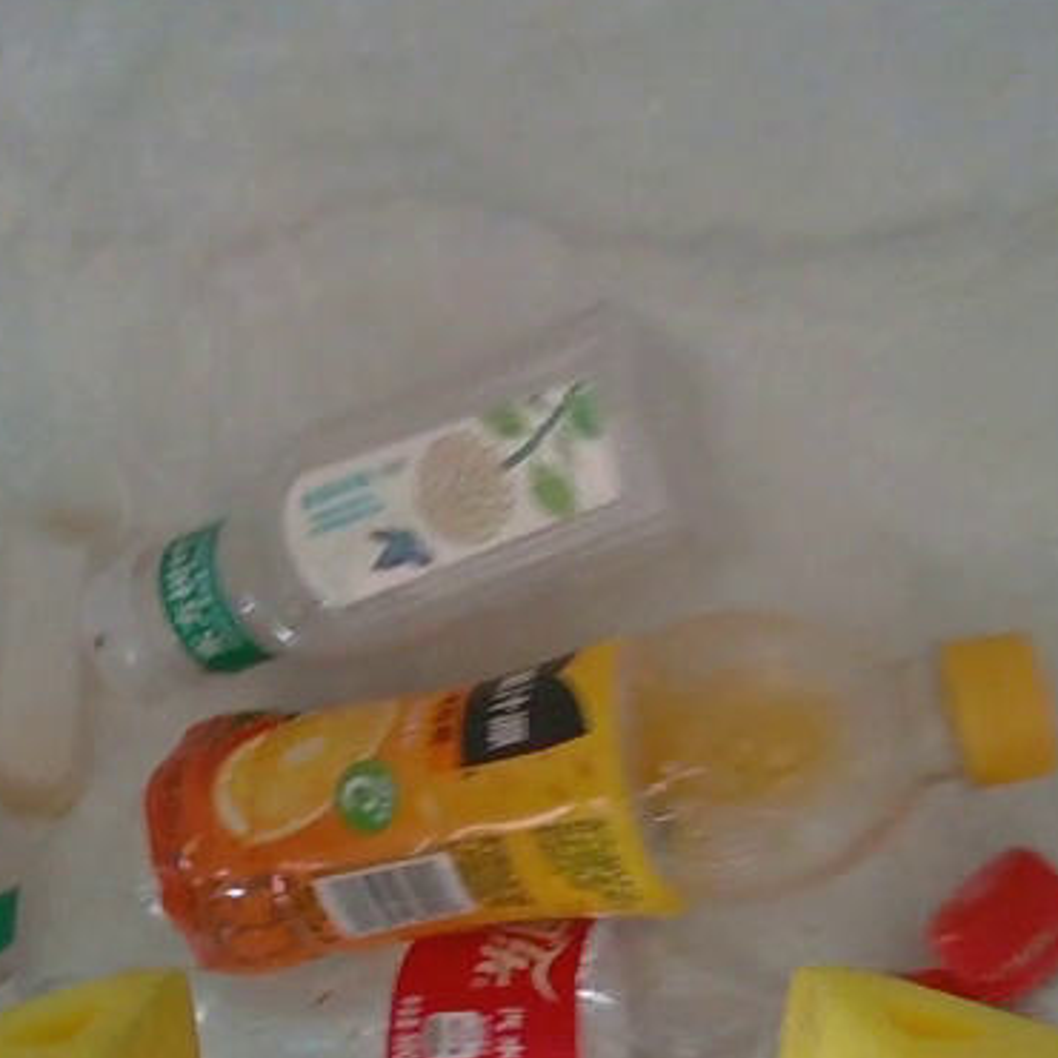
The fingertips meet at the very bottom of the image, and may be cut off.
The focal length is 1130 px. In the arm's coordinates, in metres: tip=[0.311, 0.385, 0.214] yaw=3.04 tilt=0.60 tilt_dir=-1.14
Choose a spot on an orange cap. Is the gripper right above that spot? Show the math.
Orange cap: at (993, 687)
Where the gripper would land: (718, 809)
Offset right in the picture: about 0.052 m
Offset up in the picture: about 0.024 m
Picture right, in the arm's axes = (cos(yaw), sin(yaw)) = (cos(3.04), sin(3.04)) = (-0.995, 0.101)
Picture up, in the arm's axes = (-sin(yaw), cos(yaw)) = (-0.101, -0.995)
Move = offset right * picture right + offset up * picture up = 0.052 * (-0.995, 0.101) + 0.024 * (-0.101, -0.995) = (-0.054, -0.019) m
Target = tip + move = (0.311, 0.385) + (-0.054, -0.019) = (0.257, 0.366) m
Distance to move = sqrt((-0.054)^2 + (-0.019)^2) = 0.057 m
Lined up (within 0.02 m)? 0.057 >= 0.02, so no
